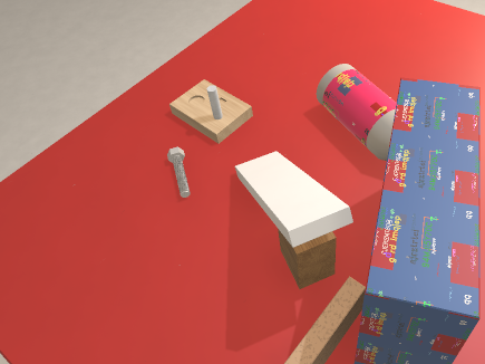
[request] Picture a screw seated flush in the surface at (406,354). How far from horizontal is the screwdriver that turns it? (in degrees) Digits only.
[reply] 0
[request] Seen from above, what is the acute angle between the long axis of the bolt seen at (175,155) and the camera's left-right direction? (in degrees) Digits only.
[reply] 75
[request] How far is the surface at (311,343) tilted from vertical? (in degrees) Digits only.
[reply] 90
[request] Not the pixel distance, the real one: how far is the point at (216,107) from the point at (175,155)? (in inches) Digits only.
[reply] 3.2
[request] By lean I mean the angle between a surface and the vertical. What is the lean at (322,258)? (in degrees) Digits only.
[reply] 0
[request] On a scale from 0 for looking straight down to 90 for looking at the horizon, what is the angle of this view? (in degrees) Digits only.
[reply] 39
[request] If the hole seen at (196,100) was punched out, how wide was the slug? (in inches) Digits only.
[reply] 0.9
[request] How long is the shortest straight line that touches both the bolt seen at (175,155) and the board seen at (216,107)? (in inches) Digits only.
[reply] 1.6
